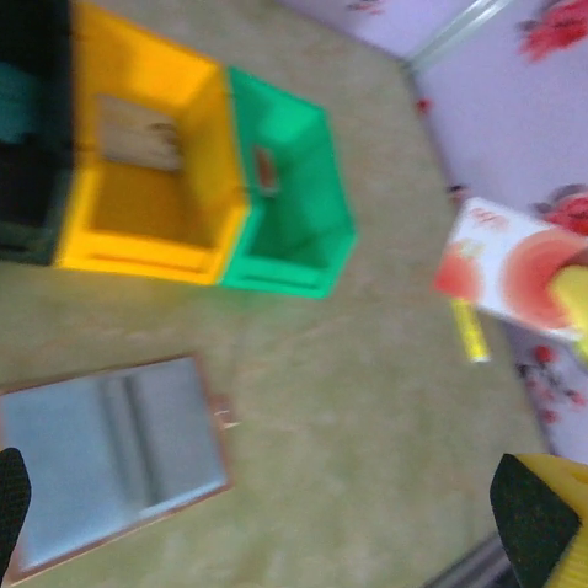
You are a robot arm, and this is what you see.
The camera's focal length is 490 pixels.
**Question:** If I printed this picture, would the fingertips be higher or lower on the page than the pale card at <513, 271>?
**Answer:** Lower.

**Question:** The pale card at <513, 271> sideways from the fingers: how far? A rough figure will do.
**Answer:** Right 5 inches.

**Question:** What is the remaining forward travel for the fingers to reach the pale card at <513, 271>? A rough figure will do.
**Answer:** Approx. 7 inches.

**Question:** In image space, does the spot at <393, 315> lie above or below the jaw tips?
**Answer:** Above.

